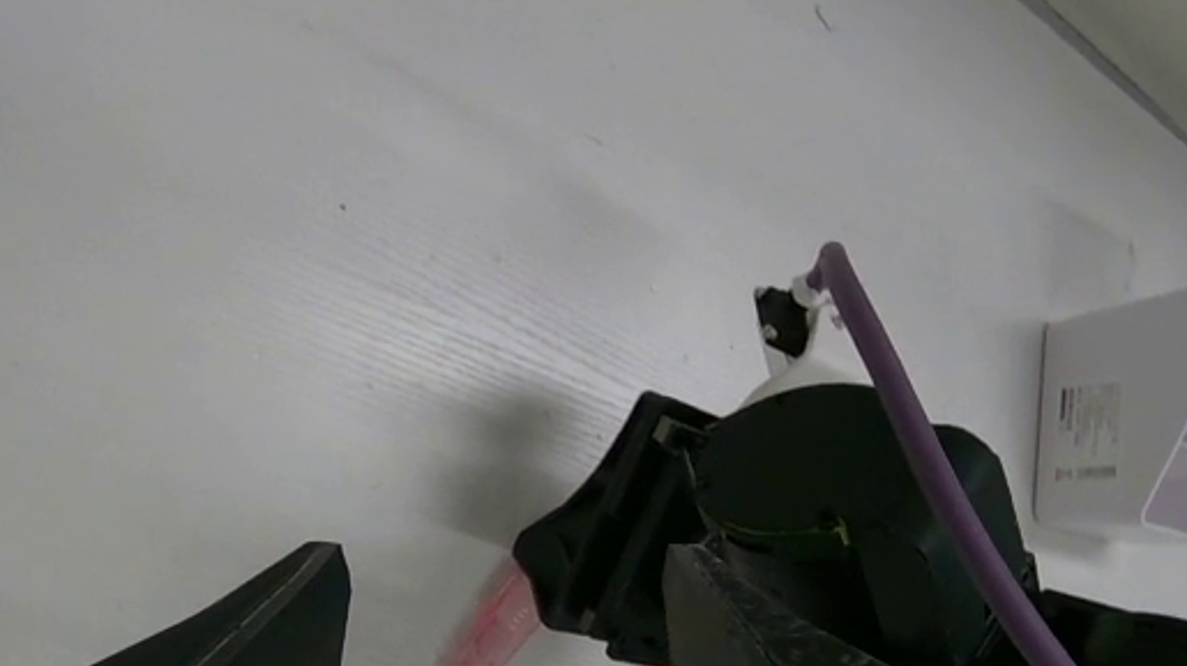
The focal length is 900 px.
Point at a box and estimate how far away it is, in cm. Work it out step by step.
Position in the image: (1167, 432)
Opposite edges: (1152, 298), (1152, 531)
Apparent size = 531 - 298 = 233 px
Actual size ~ 14.3 cm
Distance = focal length * actual size / apparent size = 900 * 14.3 / 233 = 55.2 cm
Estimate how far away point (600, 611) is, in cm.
33.5
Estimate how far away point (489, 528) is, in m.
0.423
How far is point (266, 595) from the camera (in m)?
0.117
